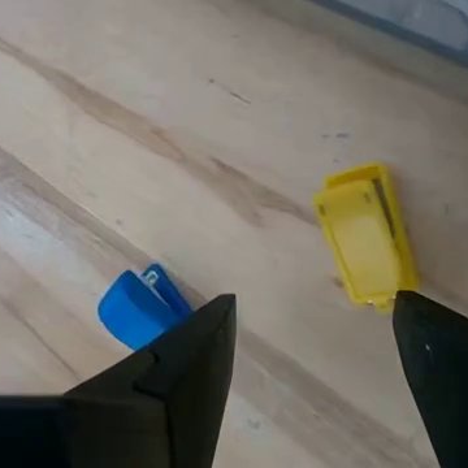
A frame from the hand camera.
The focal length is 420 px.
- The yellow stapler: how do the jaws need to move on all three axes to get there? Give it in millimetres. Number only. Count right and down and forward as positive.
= (13, -19, 4)
